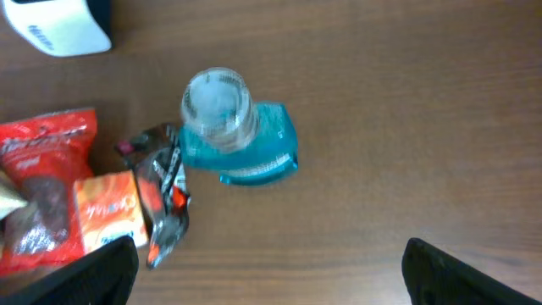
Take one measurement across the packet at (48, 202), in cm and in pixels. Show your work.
Real span ≈ 15.6 cm
Edges: (48, 114), (48, 264)
Span in pixels = 264 - 114 = 150 px
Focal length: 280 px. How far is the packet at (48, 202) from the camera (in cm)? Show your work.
Distance from the camera = focal length * real span / span in pixels = 280 * 15.6 / 150 = 29.1 cm
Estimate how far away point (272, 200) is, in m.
0.29
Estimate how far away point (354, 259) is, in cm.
26.8
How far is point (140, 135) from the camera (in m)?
0.29
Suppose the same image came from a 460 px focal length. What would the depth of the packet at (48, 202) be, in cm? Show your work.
Distance from the camera = focal length * real span / span in pixels = 460 * 15.6 / 150 = 47.8 cm
